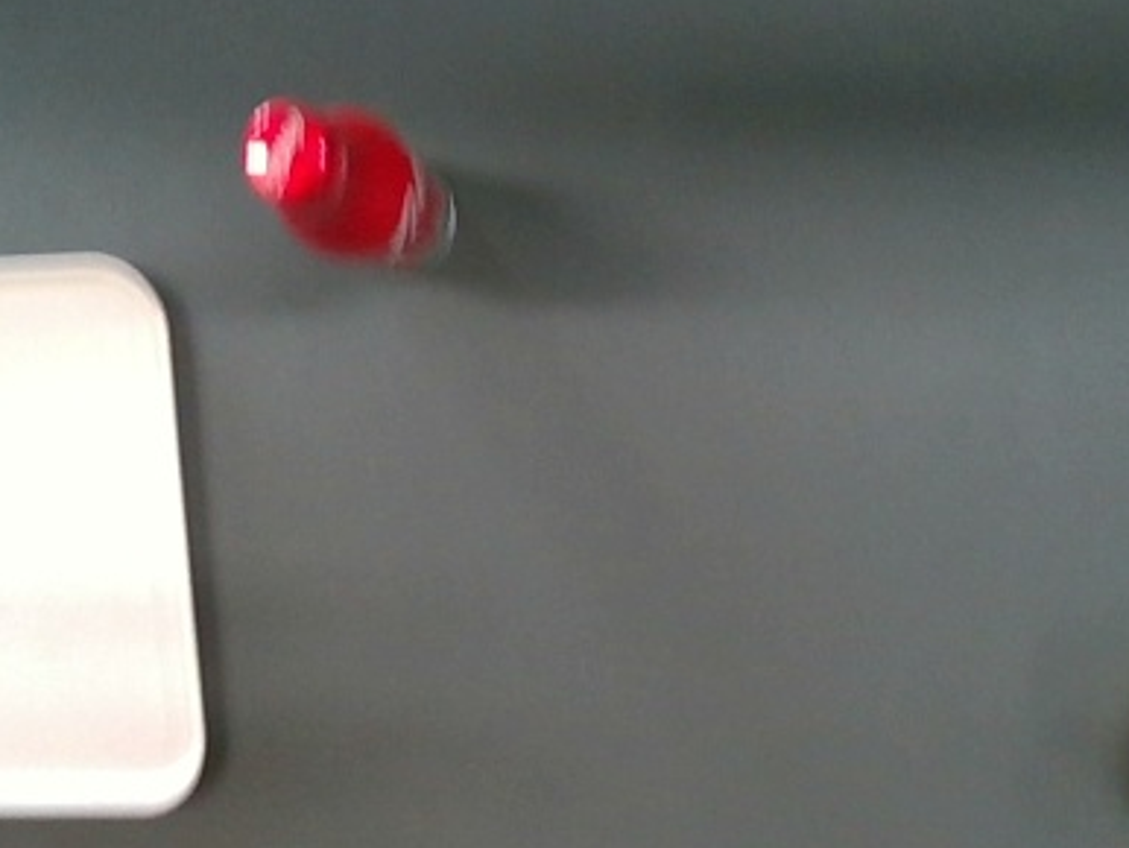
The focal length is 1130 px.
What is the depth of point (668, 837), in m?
0.55
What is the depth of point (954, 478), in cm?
50.7
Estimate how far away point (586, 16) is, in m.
0.48
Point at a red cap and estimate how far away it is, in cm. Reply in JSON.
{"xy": [288, 156], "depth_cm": 33.4}
